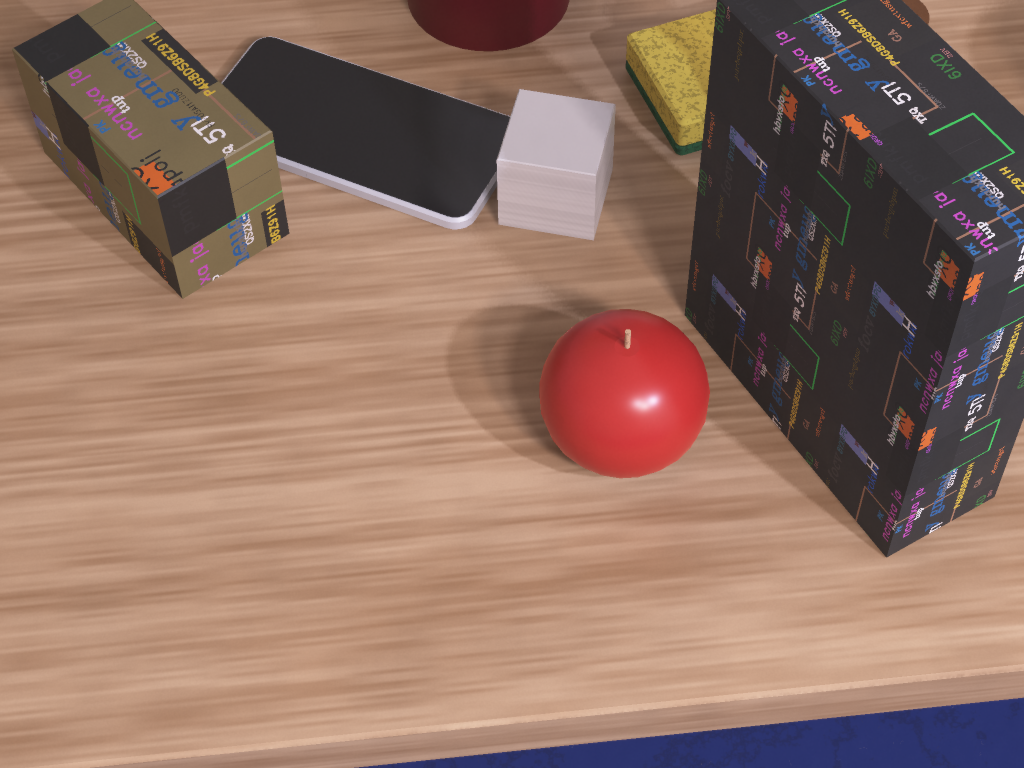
i need the depth for the cube near (555, 164)
I need it in centimetres. Round it. 86 cm
Please estimate how far point (347, 399) lies from the cube near (555, 164). I need it in centimetres. Round it. 15 cm
Depth reading at the phone near (372, 132), in centimetres? Round it. 93 cm
Is point (347, 399) set back farther from the camera than point (74, 1)? no
